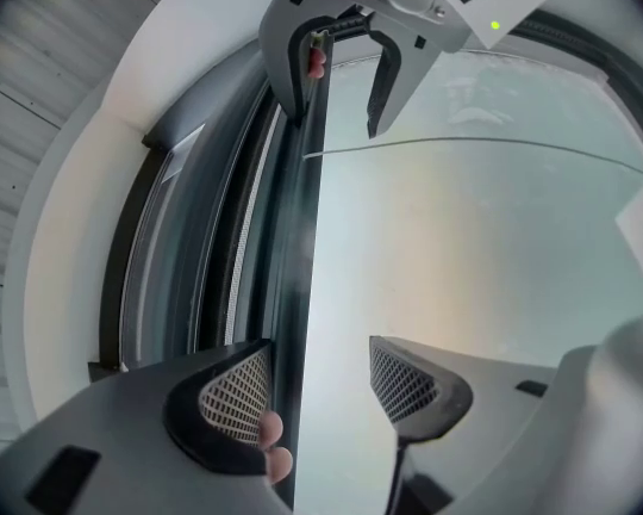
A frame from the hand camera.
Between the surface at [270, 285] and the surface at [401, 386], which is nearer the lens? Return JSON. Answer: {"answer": "surface at [401, 386]"}
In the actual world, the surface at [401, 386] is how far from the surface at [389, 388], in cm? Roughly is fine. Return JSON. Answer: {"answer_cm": 1}
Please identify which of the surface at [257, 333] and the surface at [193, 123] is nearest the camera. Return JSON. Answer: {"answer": "surface at [257, 333]"}
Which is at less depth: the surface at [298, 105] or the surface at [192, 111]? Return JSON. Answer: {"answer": "surface at [298, 105]"}
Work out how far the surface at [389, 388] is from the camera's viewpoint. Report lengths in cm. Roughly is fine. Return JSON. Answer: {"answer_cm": 7}
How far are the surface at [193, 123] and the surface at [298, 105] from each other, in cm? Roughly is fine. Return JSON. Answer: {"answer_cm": 63}
